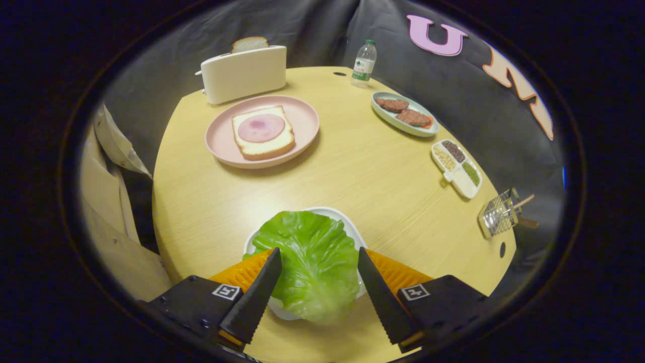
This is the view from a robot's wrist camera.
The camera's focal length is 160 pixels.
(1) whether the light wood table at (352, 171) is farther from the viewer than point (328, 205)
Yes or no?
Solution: yes
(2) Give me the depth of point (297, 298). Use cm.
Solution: approx. 11 cm
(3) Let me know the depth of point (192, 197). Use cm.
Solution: approx. 20 cm
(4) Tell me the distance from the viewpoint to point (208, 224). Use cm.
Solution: approx. 18 cm
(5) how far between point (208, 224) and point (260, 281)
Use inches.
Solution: approx. 6 in
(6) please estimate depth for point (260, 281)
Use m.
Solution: approx. 0.08 m
